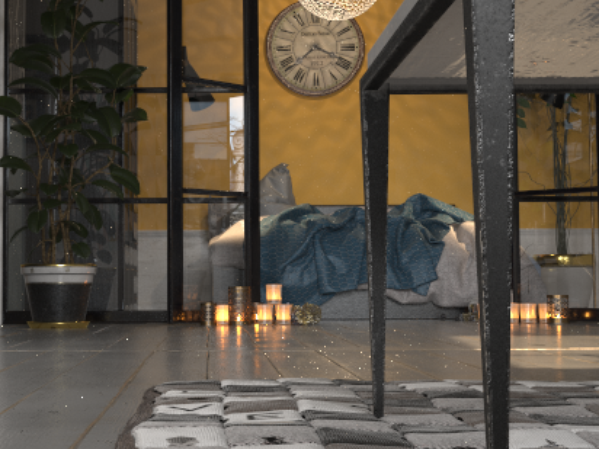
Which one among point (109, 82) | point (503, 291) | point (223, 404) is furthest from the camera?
point (109, 82)

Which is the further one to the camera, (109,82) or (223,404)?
(109,82)

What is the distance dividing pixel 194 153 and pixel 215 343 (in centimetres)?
222

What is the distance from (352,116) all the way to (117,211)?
10.4 feet

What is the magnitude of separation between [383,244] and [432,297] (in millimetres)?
5509

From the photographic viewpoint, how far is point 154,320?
6623mm

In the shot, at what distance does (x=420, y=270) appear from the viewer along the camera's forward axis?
7078 mm

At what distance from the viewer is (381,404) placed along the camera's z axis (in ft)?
5.55

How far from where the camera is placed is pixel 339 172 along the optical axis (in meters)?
9.42

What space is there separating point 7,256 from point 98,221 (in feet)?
2.23

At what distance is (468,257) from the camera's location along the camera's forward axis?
23.7ft

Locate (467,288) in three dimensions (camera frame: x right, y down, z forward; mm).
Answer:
(907, 346, 7094)

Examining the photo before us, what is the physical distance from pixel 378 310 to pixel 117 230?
5058mm

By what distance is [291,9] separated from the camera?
941 cm

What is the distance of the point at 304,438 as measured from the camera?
1418 millimetres

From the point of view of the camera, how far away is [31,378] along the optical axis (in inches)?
105

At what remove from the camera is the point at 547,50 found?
1479mm

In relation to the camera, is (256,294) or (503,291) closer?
(503,291)

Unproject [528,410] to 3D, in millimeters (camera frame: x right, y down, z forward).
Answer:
(307, 250, 1769)

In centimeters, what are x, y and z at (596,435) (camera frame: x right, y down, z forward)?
(33, 24, 148)

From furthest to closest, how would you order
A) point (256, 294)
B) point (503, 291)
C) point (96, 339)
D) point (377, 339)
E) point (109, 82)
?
1. point (256, 294)
2. point (109, 82)
3. point (96, 339)
4. point (377, 339)
5. point (503, 291)

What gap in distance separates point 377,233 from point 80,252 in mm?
4401
